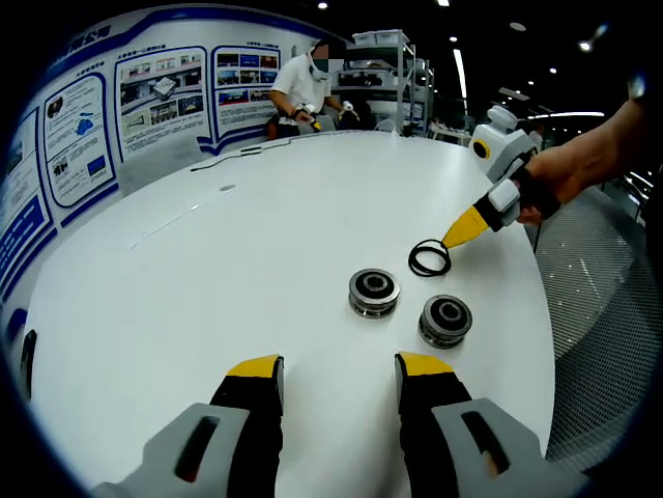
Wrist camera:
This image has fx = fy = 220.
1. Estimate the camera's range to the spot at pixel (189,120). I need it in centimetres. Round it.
144
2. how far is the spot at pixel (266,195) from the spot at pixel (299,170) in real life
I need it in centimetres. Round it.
17
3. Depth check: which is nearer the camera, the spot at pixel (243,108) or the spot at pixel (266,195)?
spot at pixel (266,195)
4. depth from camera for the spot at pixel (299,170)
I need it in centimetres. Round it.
52
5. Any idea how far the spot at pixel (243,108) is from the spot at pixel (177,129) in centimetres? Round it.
81
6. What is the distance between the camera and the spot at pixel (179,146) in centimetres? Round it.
73
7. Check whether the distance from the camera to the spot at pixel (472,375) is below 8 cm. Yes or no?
no
